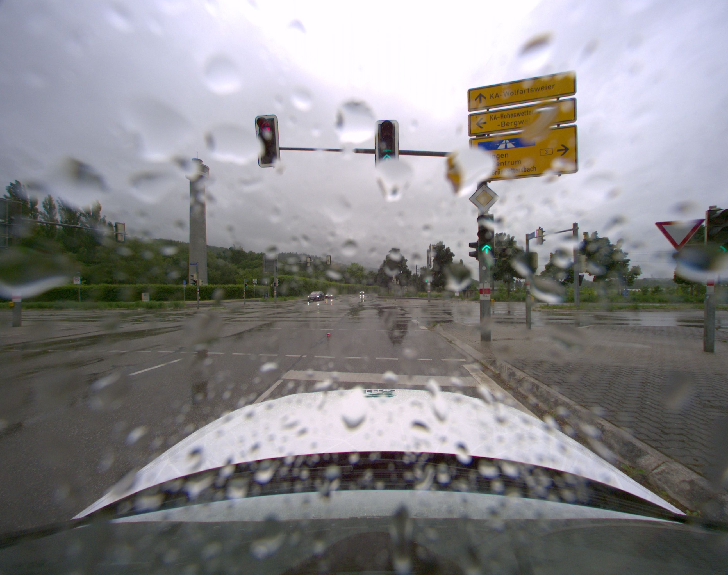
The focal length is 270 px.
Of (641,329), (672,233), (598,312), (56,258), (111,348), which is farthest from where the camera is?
(56,258)

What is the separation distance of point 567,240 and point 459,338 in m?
3.83

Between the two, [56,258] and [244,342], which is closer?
[244,342]

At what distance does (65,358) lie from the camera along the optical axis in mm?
6381

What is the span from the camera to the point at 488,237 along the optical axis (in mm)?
7246

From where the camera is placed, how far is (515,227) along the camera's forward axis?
24.5 ft

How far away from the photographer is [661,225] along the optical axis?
677 cm

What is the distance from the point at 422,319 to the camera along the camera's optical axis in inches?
512

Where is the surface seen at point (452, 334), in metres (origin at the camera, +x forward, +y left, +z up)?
(8.63, -2.63, -1.53)

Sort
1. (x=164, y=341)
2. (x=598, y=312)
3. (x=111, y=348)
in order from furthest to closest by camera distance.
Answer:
(x=598, y=312) > (x=164, y=341) > (x=111, y=348)

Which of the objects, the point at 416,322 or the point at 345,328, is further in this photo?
the point at 416,322

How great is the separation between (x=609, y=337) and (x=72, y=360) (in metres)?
14.0

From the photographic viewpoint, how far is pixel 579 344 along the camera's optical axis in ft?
22.7

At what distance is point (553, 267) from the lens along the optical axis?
5088 centimetres

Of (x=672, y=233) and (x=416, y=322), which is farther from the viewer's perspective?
(x=416, y=322)

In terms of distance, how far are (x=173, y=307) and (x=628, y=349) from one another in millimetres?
31525

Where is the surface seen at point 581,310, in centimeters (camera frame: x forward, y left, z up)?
(1676, -1305, -149)

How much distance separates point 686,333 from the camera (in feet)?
27.1

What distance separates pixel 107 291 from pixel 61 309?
1562cm

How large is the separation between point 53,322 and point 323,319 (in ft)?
49.2

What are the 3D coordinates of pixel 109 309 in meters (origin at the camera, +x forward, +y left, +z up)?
(26.22, 25.02, -2.28)

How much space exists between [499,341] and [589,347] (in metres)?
1.97

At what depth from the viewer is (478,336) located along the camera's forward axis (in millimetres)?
7917
